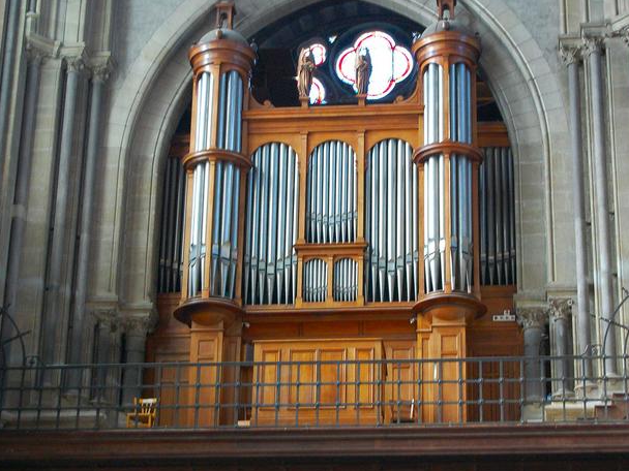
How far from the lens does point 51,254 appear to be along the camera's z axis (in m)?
21.7

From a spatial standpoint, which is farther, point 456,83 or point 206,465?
point 456,83

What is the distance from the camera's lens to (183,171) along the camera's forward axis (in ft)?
78.4

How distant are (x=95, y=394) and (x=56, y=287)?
5.59 feet

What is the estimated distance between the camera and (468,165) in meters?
22.0

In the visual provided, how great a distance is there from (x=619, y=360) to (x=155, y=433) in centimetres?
602

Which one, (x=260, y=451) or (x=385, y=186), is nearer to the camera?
(x=260, y=451)

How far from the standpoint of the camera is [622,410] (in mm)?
18359

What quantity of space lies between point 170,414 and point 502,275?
5204 millimetres

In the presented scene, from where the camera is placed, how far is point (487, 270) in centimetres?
2272

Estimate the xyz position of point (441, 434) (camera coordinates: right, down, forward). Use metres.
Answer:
(1.42, 2.23, 17.66)

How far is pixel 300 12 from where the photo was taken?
2560 centimetres

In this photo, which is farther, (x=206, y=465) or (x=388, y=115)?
(x=388, y=115)

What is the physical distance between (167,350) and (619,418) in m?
7.31

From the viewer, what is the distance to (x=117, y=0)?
78.6 ft

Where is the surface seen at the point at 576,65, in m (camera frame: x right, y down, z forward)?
(3.70, -2.40, 22.22)

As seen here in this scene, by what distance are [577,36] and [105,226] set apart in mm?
7232

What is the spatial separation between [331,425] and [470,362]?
2509 mm

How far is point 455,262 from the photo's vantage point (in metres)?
21.2

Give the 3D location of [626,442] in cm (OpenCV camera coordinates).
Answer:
(342, 227, 1728)

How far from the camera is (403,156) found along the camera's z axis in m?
22.7
